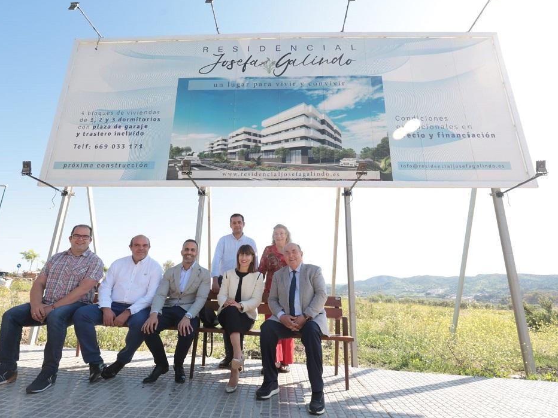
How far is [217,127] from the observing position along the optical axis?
5.73 metres

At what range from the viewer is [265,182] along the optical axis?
5.32 meters

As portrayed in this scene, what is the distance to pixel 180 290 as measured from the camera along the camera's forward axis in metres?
3.65

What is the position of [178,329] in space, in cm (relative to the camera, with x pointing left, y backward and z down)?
(105, -326, 126)

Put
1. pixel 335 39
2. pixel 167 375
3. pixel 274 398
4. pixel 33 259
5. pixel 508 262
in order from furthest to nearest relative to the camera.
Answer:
1. pixel 33 259
2. pixel 335 39
3. pixel 508 262
4. pixel 167 375
5. pixel 274 398

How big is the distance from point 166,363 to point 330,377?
191 cm

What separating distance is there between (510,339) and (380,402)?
191 inches

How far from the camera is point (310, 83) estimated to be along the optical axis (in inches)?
233

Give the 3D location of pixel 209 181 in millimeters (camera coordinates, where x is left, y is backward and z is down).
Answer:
(1173, -5332, -462)

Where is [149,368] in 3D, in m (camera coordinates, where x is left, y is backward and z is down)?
(1.56, -3.73, 1.91)

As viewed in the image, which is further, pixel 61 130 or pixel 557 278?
pixel 557 278

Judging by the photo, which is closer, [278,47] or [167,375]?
[167,375]

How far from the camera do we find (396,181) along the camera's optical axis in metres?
5.29

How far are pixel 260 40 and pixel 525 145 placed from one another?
16.5 ft

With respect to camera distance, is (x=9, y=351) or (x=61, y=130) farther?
(x=61, y=130)

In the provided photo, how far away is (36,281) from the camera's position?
3299 mm

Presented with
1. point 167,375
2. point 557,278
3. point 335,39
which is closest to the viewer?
point 167,375

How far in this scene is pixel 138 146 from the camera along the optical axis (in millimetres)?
5532

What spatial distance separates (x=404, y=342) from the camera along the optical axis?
20.2ft

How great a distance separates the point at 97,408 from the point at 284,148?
14.3 feet

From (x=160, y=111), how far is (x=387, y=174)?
4167 millimetres

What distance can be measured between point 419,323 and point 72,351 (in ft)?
24.2

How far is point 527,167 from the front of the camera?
5349 millimetres
